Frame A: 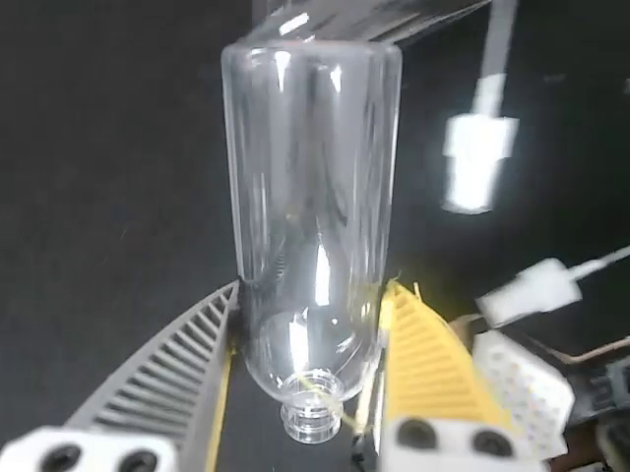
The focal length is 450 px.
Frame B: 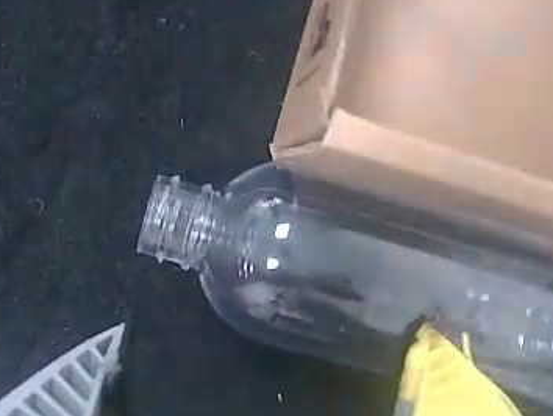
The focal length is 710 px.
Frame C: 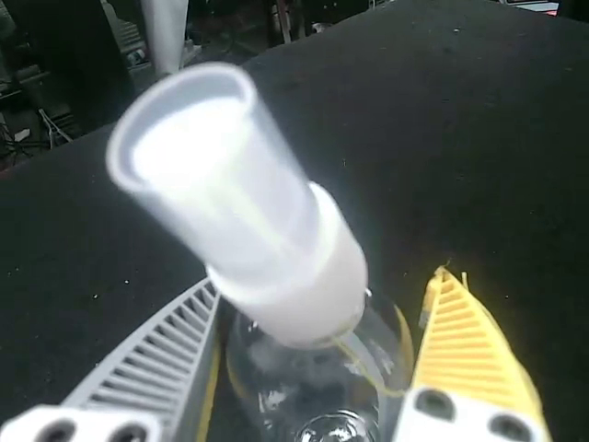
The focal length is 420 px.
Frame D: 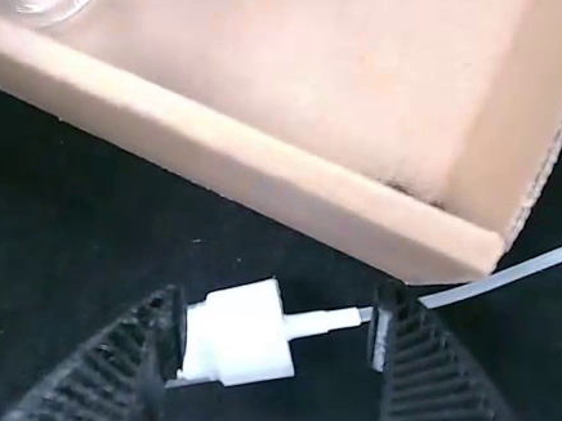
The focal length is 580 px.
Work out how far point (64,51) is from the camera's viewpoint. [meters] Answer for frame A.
Around 0.208 m.
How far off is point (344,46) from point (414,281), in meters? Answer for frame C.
That's roughly 0.316 m.
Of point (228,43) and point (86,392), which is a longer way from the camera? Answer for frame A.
Point (86,392), by depth.
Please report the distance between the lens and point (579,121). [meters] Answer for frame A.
0.207 m, roughly.
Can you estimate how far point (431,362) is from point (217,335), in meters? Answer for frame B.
Around 0.070 m.
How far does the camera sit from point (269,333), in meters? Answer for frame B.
That's 0.163 m.
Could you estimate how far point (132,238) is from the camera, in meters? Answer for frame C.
Roughly 0.272 m.
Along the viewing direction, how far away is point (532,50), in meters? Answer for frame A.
0.198 m, roughly.
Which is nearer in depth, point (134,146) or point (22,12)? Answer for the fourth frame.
It looks like point (134,146) is nearer.
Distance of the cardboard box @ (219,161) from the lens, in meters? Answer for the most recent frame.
About 0.119 m.
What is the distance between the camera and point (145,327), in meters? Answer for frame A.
Depth: 0.256 m.
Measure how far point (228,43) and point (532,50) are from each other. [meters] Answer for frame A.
roughly 0.135 m
